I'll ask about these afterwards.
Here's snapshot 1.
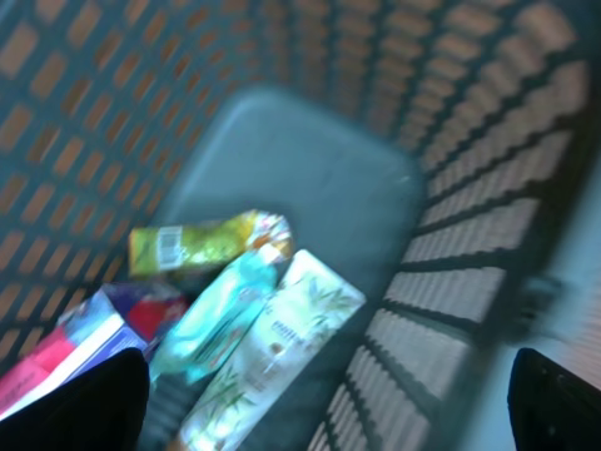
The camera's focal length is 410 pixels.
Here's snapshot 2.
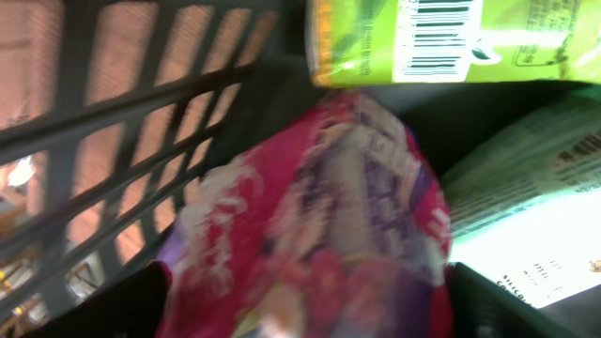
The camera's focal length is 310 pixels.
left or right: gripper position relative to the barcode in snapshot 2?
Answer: left
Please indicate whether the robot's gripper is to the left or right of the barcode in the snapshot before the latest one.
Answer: right
